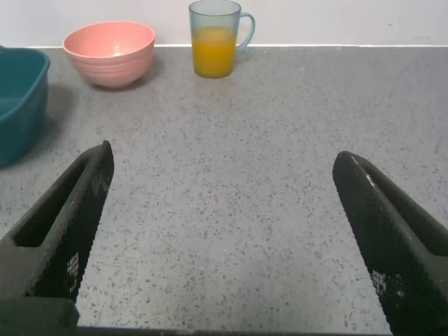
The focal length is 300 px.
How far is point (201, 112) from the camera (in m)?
0.464
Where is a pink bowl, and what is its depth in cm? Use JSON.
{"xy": [109, 47], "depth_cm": 54.6}
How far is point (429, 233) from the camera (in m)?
0.081
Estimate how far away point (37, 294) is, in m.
0.067
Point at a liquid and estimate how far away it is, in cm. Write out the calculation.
Position in the image: (213, 40)
Edges: (214, 27), (214, 77)
Size in the image = 77 - 27 = 50 px
Real size ≈ 8.4 cm
Depth = focal length × real size / size in the image = 300 × 8.4 / 50 = 50.4 cm
